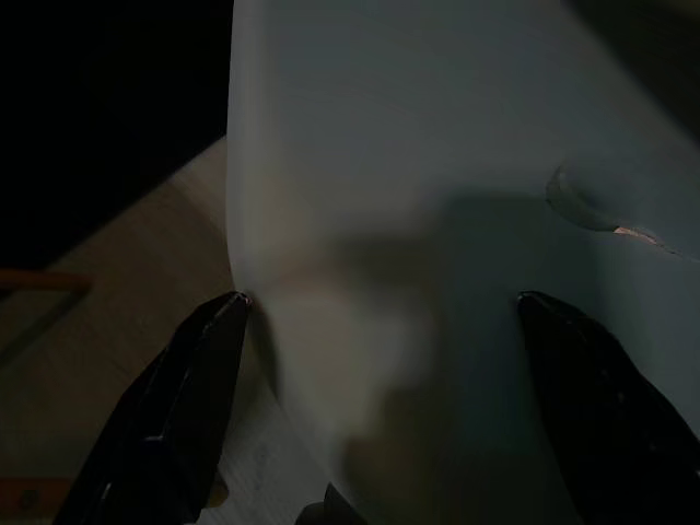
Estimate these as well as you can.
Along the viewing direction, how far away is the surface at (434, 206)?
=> 128 millimeters
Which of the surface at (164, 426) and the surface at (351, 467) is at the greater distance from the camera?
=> the surface at (351, 467)
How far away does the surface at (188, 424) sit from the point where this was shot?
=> 78 millimeters
